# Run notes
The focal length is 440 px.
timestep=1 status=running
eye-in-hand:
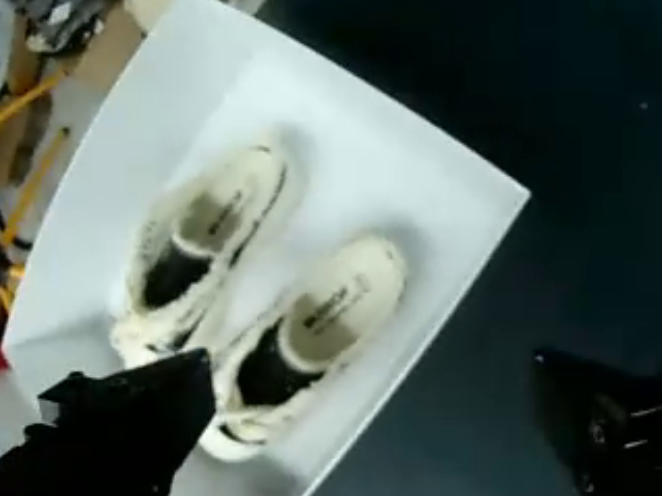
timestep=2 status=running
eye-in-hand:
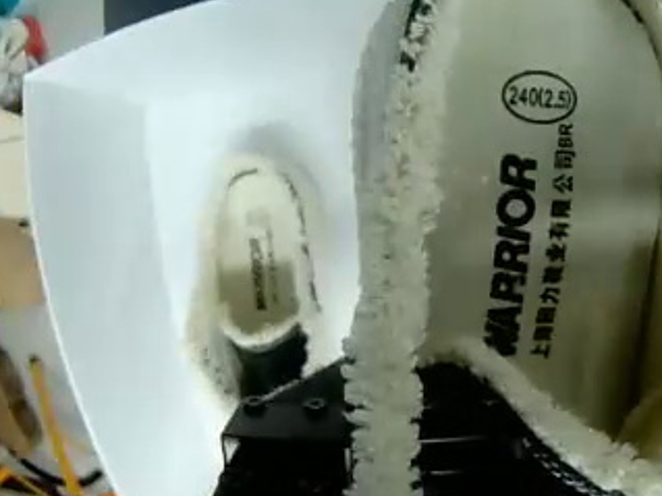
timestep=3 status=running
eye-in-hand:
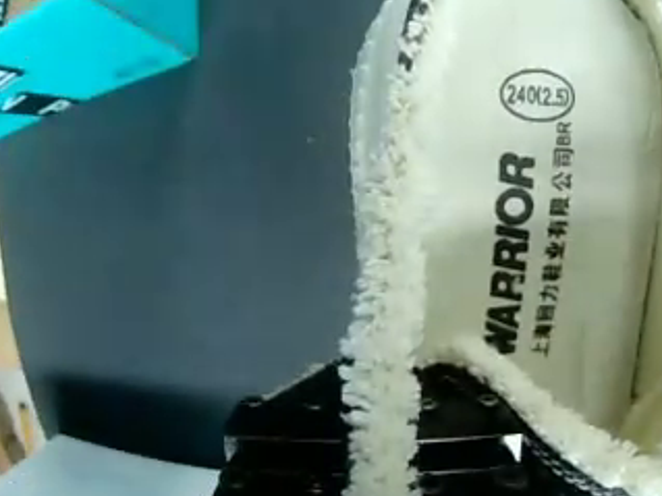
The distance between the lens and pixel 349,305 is 33.2 cm.
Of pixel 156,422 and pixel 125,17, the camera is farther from pixel 156,422.
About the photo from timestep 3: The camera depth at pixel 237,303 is 34.4 cm.
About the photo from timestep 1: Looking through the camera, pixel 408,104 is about 38.3 cm away.
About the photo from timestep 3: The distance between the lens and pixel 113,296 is 36.0 cm.
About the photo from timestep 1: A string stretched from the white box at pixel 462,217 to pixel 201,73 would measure 26.8 cm.
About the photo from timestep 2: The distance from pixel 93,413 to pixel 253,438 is 21.7 cm.
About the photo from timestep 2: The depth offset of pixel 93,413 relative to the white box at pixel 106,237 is -5.3 cm.
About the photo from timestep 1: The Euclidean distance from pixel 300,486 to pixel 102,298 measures 29.2 cm.
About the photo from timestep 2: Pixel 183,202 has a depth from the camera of 32.1 cm.
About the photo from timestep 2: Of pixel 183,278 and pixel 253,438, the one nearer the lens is pixel 253,438.
